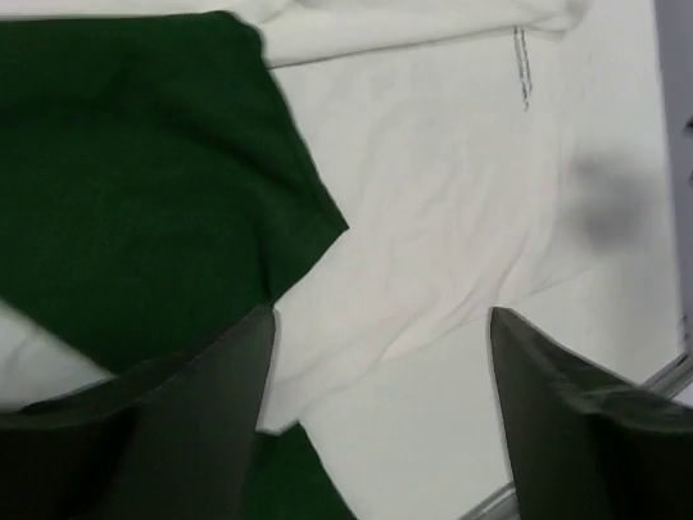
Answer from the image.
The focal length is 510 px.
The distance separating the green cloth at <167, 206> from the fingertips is 19.2 centimeters.
